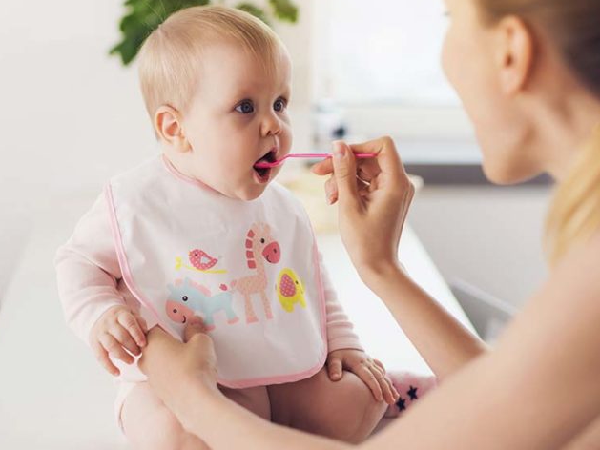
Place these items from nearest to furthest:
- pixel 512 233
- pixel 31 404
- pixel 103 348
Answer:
pixel 103 348
pixel 31 404
pixel 512 233

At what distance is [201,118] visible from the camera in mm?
1110

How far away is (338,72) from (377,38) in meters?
0.13

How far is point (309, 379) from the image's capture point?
1139mm

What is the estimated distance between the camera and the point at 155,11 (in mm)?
2009

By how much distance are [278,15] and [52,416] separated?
1137mm

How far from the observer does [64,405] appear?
1.25 meters

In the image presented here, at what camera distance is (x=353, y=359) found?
3.81ft

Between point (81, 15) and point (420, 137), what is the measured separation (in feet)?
3.11

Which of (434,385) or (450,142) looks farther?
(450,142)

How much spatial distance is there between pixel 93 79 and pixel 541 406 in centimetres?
171

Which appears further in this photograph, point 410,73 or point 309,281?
point 410,73

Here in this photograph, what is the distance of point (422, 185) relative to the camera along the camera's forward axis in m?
2.54

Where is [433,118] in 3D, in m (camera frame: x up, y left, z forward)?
(0.27, -0.34, 2.75)

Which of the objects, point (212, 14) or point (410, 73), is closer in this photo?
point (212, 14)

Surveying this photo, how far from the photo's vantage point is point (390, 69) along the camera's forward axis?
2743mm

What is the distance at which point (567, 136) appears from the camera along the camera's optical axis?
2.79 feet

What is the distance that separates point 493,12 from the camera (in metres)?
0.81

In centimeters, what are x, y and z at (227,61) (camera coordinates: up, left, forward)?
(17, 7, 109)

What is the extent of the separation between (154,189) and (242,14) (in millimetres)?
205

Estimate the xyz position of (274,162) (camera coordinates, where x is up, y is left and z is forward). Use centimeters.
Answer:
(7, 3, 114)

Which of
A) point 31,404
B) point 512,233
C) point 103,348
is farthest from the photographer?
point 512,233

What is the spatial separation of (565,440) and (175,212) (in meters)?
0.50
